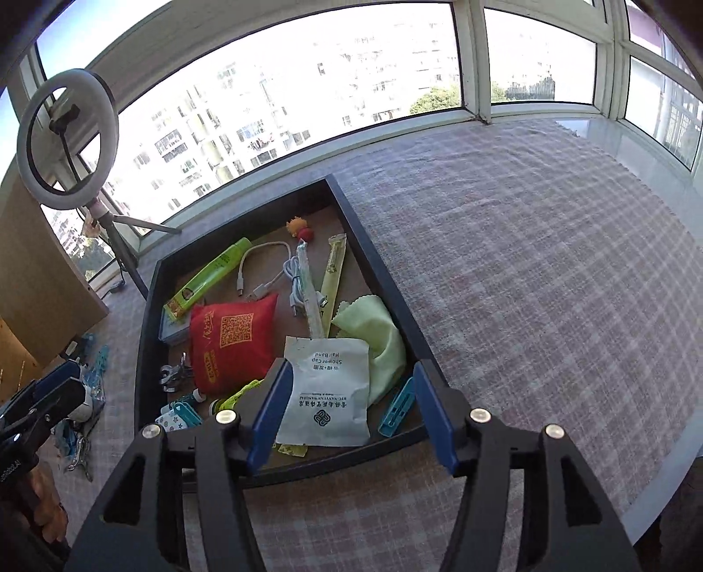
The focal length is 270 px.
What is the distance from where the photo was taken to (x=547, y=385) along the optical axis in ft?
0.621

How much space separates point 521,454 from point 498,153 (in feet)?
1.685

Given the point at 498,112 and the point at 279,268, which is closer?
the point at 279,268

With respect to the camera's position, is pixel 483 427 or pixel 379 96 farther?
pixel 379 96

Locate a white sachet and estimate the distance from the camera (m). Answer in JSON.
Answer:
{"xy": [327, 392], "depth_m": 0.211}

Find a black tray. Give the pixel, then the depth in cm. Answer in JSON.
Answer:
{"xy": [378, 260], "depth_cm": 25.2}

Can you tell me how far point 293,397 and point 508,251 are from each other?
280 millimetres

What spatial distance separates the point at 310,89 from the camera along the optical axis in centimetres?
41.3

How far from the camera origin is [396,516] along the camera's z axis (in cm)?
16.2

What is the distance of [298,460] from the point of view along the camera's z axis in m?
0.203

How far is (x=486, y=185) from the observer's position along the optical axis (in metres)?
0.355

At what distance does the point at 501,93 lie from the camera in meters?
0.486

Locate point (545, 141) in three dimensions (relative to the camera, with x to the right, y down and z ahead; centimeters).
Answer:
(42.6, -33.6, 41.4)

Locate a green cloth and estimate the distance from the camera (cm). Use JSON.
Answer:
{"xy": [374, 335], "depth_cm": 22.4}

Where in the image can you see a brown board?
[40, 282]

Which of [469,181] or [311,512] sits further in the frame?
[469,181]

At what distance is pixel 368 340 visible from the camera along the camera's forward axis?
0.227 meters

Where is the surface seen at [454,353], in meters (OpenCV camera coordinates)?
(0.093, 0.056, 0.232)

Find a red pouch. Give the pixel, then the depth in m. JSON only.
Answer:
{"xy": [233, 343], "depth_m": 0.236}

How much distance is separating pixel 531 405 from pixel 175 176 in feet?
2.244

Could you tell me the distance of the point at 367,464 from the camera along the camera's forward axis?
19.4 cm

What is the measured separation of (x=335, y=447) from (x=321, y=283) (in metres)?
0.180
